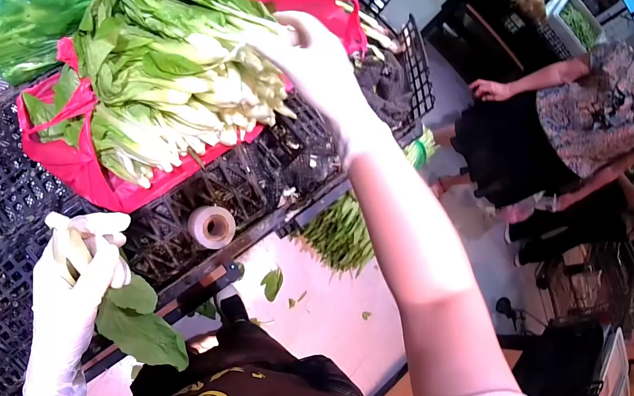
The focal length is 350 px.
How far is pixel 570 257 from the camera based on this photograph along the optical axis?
2067 millimetres

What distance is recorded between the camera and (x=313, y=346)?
1.28m

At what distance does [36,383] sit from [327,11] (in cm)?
68.1

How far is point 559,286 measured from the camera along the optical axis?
2113mm

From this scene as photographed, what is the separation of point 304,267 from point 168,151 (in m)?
1.06

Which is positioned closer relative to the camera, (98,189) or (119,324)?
(119,324)

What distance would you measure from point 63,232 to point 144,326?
142mm

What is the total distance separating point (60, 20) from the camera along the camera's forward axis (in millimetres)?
312

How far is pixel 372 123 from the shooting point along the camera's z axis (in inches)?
12.06

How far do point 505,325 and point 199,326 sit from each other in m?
1.65

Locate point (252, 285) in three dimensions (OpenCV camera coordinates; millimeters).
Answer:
(-247, 337, 1288)

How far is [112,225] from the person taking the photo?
0.724ft

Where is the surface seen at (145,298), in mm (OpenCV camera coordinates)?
(-144, 84, 258)

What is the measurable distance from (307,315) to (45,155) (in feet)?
3.78

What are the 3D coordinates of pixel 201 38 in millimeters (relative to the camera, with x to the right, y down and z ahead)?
(-117, -178, 336)

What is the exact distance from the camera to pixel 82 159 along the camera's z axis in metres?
0.36

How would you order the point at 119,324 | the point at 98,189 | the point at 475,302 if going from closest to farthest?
the point at 119,324 < the point at 475,302 < the point at 98,189

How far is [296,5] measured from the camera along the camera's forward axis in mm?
569

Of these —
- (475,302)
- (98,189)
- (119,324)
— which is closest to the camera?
(119,324)

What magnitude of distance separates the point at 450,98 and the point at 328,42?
6.879ft

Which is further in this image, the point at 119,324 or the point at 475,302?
the point at 475,302

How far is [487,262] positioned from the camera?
192.2 centimetres
